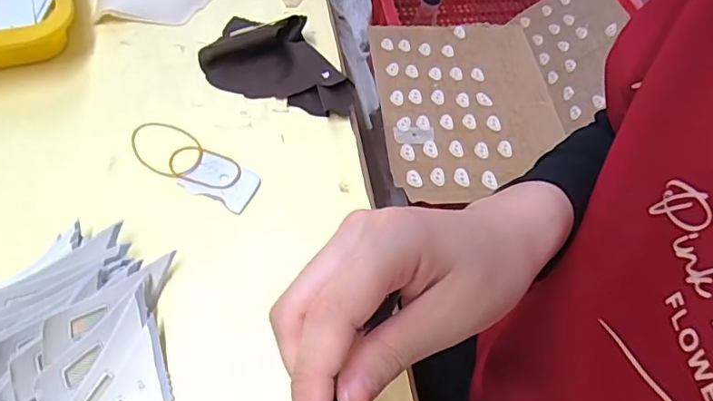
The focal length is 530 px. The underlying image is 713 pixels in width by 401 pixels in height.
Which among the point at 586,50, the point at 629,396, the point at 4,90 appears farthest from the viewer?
the point at 586,50

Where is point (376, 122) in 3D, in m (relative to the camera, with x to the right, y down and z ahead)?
(0.027, -0.112, 0.759)

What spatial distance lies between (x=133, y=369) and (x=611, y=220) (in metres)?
0.27

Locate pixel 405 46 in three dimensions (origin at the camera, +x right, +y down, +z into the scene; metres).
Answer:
(0.071, -0.228, 0.783)

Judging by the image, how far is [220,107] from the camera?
412mm

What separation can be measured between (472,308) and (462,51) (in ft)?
2.12

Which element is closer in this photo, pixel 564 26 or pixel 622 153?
pixel 622 153

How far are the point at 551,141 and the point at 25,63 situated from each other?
0.59m

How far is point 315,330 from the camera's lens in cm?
17.7

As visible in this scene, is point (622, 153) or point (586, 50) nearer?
point (622, 153)

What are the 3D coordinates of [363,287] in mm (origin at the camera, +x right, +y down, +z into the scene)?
(2, 30, 184)

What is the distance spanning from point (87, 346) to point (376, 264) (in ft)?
0.62

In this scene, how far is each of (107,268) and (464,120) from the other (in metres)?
0.52

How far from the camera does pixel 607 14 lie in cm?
91.2

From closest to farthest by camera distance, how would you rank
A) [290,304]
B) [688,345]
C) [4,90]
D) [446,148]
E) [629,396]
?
[290,304], [688,345], [629,396], [4,90], [446,148]

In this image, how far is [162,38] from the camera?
0.45m

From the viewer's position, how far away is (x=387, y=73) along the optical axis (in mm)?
749

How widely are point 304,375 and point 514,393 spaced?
20.1 centimetres

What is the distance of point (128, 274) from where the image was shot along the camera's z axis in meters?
0.31

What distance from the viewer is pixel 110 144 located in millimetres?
384

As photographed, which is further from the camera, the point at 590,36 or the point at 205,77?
the point at 590,36

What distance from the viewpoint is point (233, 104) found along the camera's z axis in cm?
41.3

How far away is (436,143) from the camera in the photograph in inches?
26.81
